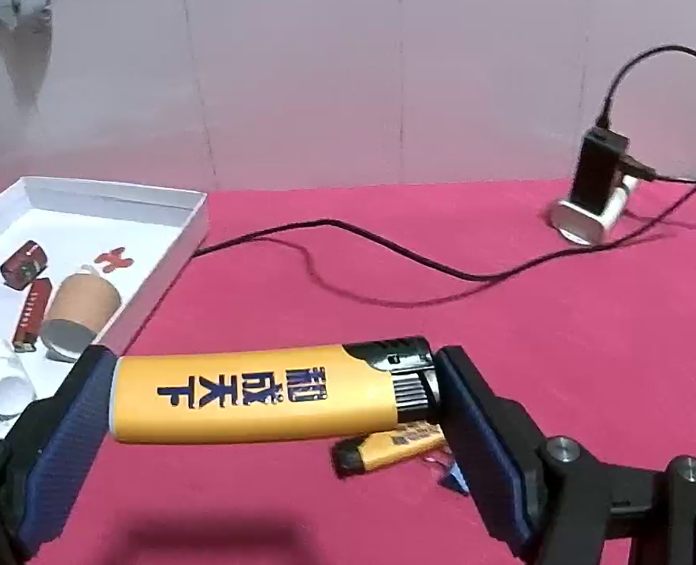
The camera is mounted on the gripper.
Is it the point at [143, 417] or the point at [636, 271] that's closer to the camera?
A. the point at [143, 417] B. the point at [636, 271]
A. the point at [143, 417]
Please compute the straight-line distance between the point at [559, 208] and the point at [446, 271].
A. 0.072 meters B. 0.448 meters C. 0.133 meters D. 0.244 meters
C. 0.133 meters
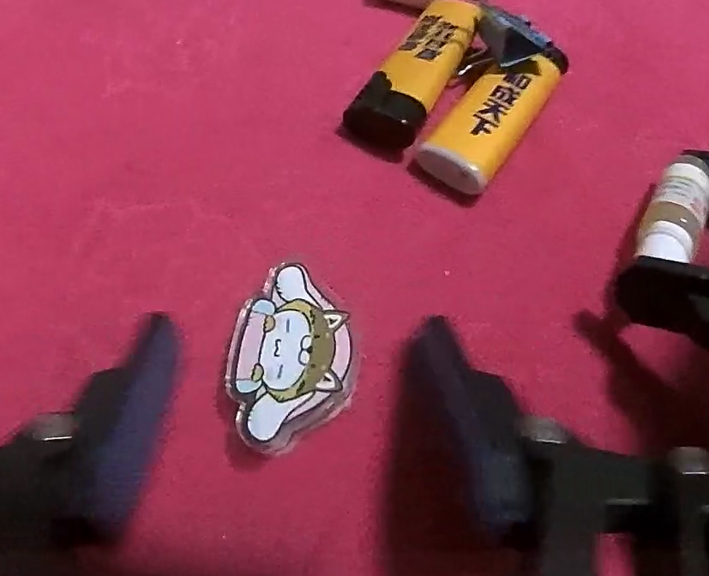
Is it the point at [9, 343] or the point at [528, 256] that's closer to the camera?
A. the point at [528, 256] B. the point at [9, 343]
B. the point at [9, 343]
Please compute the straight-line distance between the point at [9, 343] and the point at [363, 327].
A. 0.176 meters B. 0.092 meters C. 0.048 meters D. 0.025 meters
B. 0.092 meters
